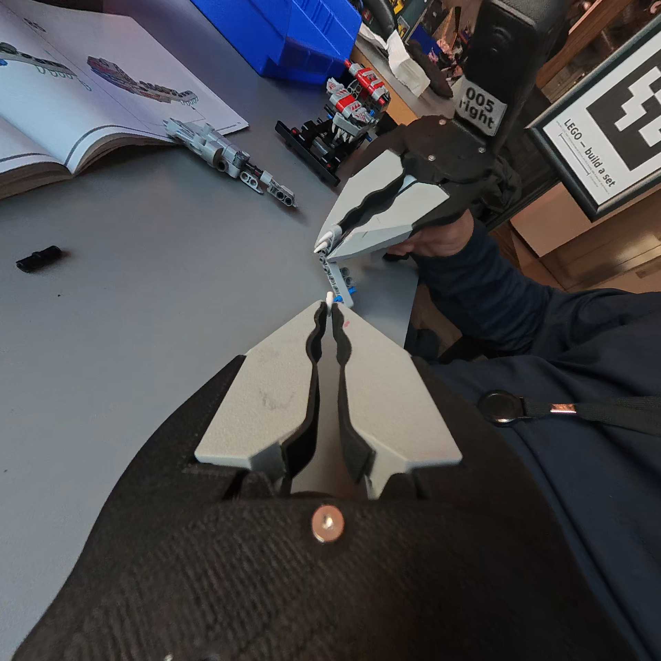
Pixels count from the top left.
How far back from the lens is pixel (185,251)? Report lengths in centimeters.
approximately 17.1 centimeters
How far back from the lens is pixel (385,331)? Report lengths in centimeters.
approximately 25.7 centimeters
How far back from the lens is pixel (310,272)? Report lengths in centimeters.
approximately 23.3 centimeters
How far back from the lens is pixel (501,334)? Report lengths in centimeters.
approximately 38.1 centimeters
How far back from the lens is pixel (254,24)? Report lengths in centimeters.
approximately 32.4 centimeters
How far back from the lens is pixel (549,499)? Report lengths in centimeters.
approximately 19.4 centimeters
